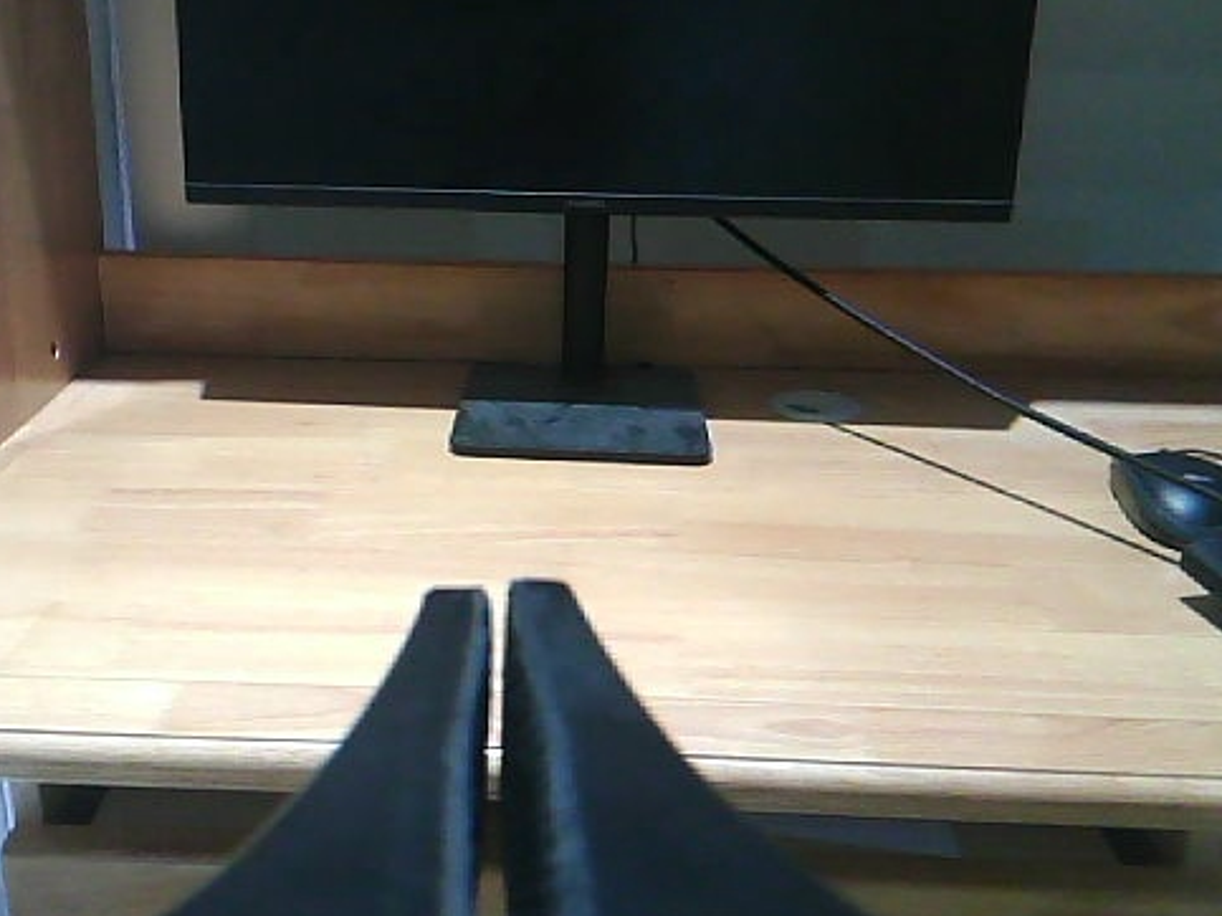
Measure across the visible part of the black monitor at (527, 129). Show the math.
Actual size: about 52.2 cm
Edge pixels: (183, 129), (1020, 129)
Size in pixels = 1020 - 183 = 837 px
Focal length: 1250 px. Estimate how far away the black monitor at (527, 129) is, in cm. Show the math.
Depth = focal length * actual size / size in pixels = 1250 * 52.2 / 837 = 78.0 cm
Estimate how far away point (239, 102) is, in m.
0.780
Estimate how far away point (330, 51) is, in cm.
82.3
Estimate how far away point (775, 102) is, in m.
0.818
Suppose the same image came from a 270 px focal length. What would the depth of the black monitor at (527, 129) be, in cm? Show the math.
Depth = focal length * actual size / size in pixels = 270 * 52.2 / 837 = 16.8 cm
